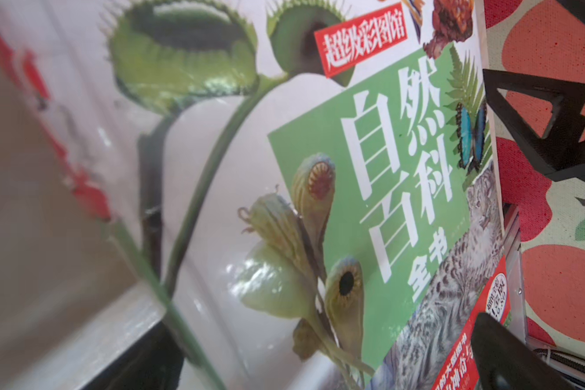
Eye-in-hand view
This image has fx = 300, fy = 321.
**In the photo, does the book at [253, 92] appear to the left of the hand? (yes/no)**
yes

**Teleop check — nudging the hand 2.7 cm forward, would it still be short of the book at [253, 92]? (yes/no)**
no

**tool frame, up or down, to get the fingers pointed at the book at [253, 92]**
up

